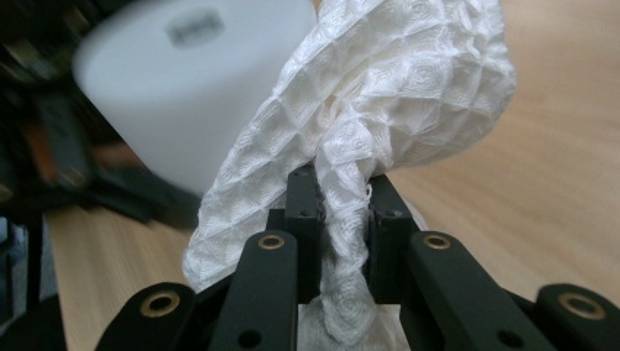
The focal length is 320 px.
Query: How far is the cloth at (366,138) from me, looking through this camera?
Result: The camera is 0.086 m from the cloth at (366,138).
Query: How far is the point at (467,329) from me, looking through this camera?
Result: The camera is 0.048 m from the point at (467,329).
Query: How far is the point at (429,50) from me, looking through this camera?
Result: The camera is 0.087 m from the point at (429,50).
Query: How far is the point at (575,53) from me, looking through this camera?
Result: The camera is 0.254 m from the point at (575,53).
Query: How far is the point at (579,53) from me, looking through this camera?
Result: The camera is 0.253 m from the point at (579,53).
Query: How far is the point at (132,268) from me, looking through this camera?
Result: The camera is 0.220 m from the point at (132,268).
